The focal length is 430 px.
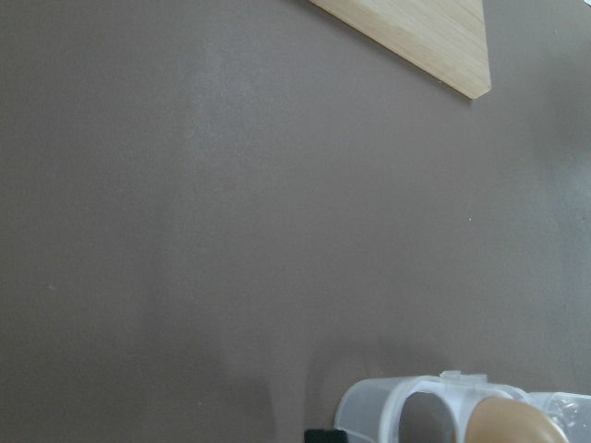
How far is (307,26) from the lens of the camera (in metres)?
0.252

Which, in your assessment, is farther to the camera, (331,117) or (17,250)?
(331,117)

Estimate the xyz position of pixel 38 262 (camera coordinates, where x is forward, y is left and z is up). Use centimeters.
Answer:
(14.5, 8.7, -1.3)

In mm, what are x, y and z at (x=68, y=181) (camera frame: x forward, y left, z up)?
(157, 83, 16)

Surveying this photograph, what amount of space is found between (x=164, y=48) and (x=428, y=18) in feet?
0.629

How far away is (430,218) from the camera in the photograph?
26.7cm

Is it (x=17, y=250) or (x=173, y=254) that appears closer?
(x=17, y=250)

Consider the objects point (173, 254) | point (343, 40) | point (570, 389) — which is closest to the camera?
point (173, 254)

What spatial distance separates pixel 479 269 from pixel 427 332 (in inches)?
2.77

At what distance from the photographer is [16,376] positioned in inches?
5.24

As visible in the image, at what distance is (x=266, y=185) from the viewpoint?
20.5 centimetres

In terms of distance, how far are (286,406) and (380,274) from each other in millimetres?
86

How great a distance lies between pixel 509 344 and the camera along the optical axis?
0.276 metres

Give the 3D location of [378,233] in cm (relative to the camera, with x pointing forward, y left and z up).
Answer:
(23.8, -4.5, -0.5)

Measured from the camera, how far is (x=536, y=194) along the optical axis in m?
0.350

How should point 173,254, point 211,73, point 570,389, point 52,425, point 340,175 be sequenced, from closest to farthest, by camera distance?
point 52,425 < point 173,254 < point 211,73 < point 340,175 < point 570,389

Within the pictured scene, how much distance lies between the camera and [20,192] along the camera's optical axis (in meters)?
0.147

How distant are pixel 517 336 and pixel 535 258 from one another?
7.0cm

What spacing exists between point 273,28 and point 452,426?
217 millimetres

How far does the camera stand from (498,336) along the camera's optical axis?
272mm

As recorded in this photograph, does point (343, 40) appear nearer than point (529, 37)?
Yes

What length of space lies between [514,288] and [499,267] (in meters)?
0.020

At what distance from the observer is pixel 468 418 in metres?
0.183
